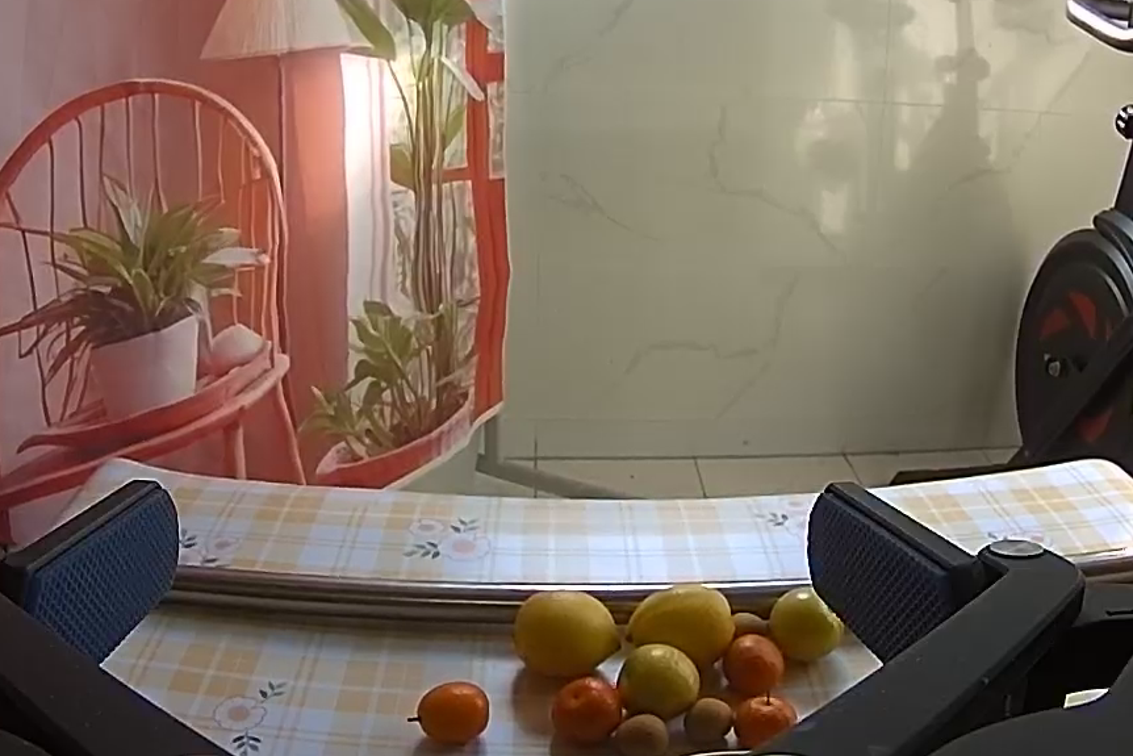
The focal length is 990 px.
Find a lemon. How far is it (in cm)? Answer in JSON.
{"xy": [561, 631], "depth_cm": 54.3}
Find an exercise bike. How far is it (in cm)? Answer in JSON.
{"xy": [1116, 353], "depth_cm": 122.4}
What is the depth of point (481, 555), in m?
0.696
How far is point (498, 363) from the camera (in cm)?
157.6
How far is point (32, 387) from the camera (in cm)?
83.5
